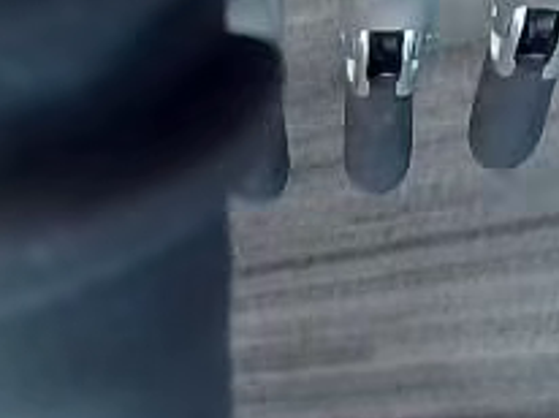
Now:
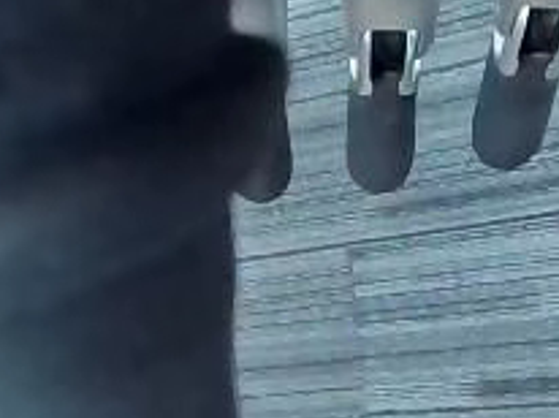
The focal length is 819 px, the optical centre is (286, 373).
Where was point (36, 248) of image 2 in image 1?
on the gripper
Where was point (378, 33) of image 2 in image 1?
on the gripper
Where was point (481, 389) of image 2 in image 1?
out of view
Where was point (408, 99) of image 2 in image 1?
on the gripper
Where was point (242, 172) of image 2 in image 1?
on the gripper
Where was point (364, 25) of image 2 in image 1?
on the gripper
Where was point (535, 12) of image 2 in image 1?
on the gripper
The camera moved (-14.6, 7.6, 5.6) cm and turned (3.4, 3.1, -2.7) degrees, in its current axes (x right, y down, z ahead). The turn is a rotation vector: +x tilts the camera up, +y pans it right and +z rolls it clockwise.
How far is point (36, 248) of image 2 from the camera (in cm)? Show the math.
Same point in image 1: it moves with the camera, so can't triangulate
Depth by eye: about 5.3 cm
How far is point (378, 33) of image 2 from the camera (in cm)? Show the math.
Same point in image 1: it moves with the camera, so can't triangulate
Depth by eye: about 15.6 cm
